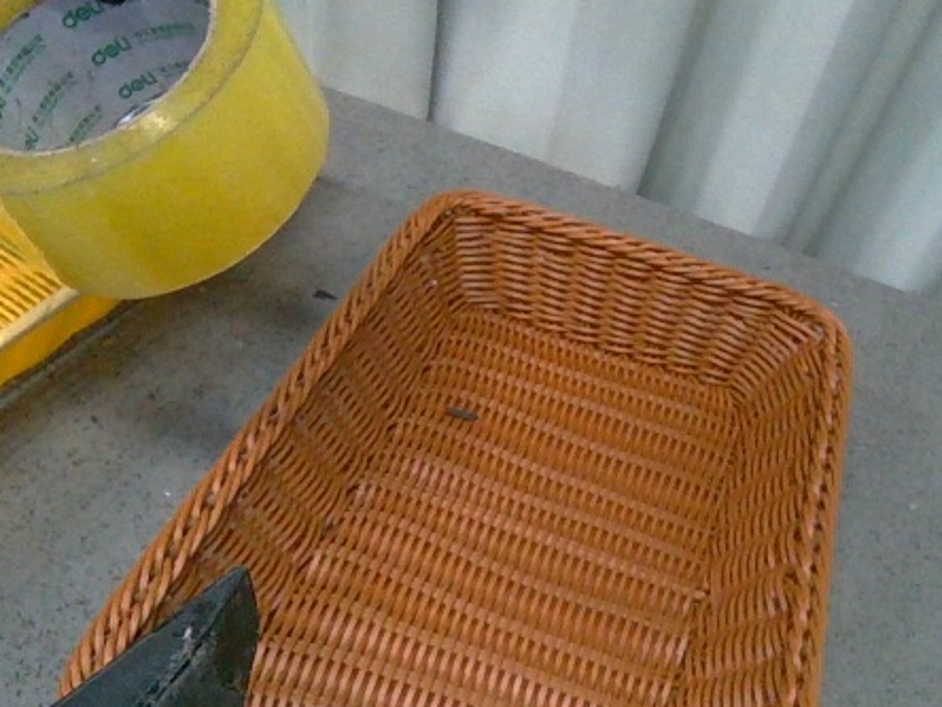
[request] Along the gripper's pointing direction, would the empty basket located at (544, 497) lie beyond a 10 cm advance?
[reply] Yes
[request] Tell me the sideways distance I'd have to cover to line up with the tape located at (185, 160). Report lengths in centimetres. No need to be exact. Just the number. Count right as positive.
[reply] -10
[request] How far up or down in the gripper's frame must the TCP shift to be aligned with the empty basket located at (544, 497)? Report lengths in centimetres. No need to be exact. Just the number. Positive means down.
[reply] 17
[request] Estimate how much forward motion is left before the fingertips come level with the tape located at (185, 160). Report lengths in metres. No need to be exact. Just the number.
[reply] 0.15
